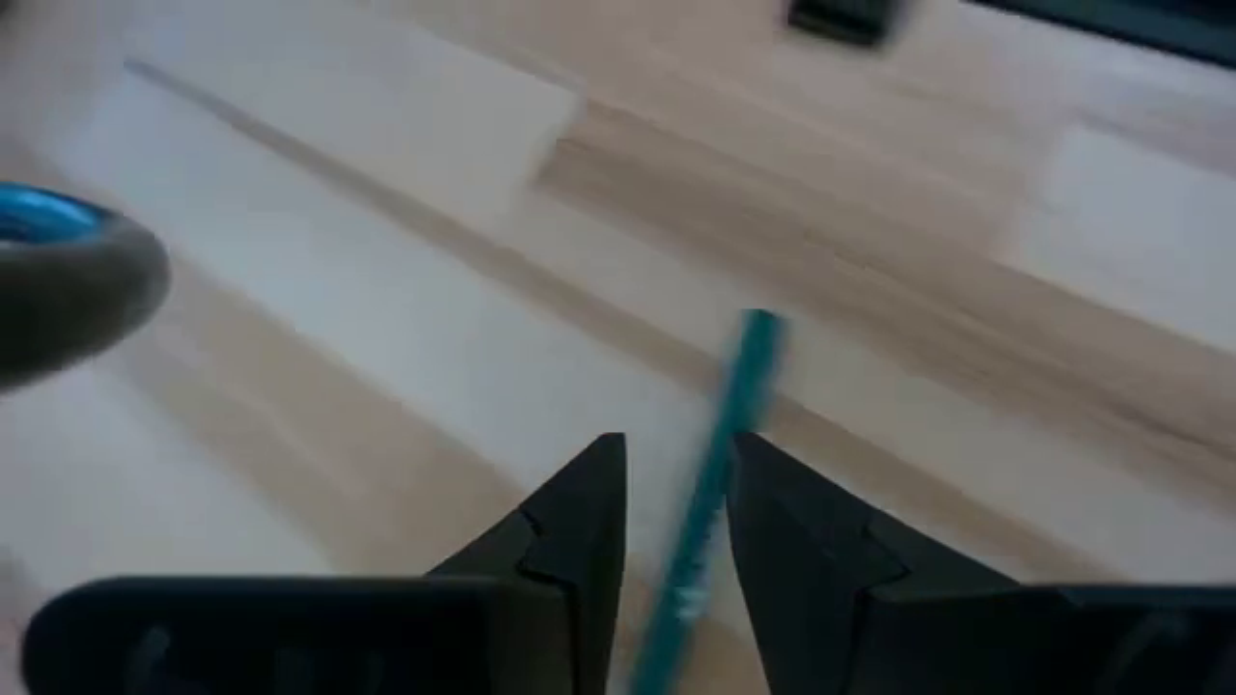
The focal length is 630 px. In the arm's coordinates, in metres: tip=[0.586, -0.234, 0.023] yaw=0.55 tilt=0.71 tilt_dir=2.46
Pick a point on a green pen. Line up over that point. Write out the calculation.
Green pen: at (744, 377)
Going straight down, the gripper lands at: (694, 473)
Error right in the picture ~ 0.011 m
Error up in the picture ~ 0.018 m
Picture right, in the arm's axes = (cos(yaw), sin(yaw)) = (cos(0.55), sin(0.55)) = (0.853, 0.523)
Picture up, in the arm's axes = (-sin(yaw), cos(yaw)) = (-0.523, 0.853)
Move = error right * picture right + error up * picture up = 0.011 * (0.853, 0.523) + 0.018 * (-0.523, 0.853) = (0.000, 0.021) m
Goal = tip + move = (0.586, -0.234) + (0.000, 0.021) = (0.586, -0.213) m
Distance to move = sqrt(0.000**2 + 0.021**2) = 0.021 m
Lined up before moving (within 0.02 m)? 0.021 >= 0.02, so no
